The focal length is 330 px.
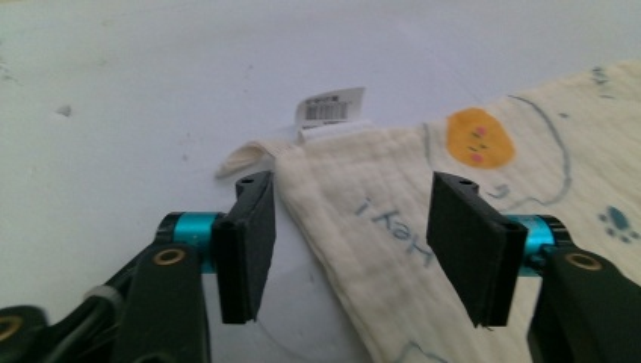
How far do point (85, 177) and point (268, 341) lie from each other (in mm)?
94

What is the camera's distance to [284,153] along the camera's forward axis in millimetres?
143

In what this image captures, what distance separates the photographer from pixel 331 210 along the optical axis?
130 mm

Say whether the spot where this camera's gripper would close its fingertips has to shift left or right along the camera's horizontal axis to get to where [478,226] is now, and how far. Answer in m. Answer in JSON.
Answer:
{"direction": "right", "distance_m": 0.027}

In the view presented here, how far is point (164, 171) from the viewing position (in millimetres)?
132

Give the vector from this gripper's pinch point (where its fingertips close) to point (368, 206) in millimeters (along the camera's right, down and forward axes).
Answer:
(10, 3, 20)

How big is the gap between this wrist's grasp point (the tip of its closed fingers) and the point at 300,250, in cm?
2.5

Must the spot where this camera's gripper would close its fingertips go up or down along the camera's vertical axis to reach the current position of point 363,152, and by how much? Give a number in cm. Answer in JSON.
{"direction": "up", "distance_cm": 2.1}

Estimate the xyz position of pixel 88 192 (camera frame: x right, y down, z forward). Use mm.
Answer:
(-88, 4, 123)

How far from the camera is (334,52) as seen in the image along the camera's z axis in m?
0.185

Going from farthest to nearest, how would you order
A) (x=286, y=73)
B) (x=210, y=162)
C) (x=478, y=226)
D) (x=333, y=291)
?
(x=286, y=73) > (x=210, y=162) > (x=333, y=291) > (x=478, y=226)

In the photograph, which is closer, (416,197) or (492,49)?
(416,197)

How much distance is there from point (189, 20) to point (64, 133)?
9.5 centimetres

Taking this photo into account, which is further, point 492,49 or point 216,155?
point 492,49

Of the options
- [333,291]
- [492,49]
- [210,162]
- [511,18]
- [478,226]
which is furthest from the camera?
[511,18]

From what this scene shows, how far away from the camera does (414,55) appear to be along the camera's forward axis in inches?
7.57

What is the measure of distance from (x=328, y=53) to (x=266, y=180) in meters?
0.115

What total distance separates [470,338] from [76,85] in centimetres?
19.6

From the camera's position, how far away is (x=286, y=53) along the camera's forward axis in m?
0.180

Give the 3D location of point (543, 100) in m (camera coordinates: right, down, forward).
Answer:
(0.125, -0.045, 0.182)

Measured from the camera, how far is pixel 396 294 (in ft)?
0.378

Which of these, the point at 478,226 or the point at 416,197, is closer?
the point at 478,226

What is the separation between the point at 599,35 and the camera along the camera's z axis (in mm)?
228

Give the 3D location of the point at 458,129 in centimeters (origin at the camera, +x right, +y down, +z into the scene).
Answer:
(6.9, -2.6, 16.3)

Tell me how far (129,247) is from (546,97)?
0.219 m

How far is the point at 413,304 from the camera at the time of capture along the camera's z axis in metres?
0.114

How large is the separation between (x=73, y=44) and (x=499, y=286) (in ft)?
0.697
